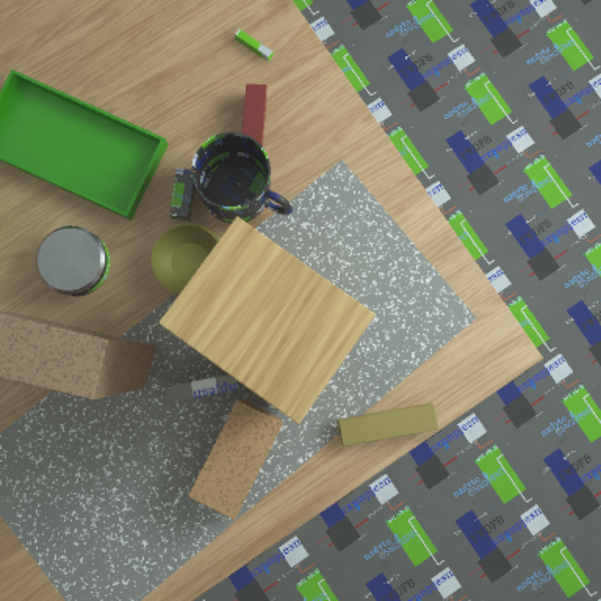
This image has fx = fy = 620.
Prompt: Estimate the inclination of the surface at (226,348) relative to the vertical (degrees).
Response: 90

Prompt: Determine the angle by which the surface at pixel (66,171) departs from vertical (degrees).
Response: 90

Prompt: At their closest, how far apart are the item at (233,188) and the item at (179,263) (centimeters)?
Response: 2

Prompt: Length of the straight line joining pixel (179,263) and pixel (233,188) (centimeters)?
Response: 12

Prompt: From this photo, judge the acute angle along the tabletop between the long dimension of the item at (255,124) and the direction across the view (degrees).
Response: 86

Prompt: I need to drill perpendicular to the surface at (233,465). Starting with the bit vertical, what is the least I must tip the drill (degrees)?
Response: 0

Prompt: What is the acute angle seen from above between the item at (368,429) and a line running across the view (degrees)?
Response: 10

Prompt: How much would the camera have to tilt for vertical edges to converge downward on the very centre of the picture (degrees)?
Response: 6

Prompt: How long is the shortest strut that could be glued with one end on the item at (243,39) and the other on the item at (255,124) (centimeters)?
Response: 5

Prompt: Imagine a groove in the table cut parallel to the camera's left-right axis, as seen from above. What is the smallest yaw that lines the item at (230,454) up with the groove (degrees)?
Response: 63

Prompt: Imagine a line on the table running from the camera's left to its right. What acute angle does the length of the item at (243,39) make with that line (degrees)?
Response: 35

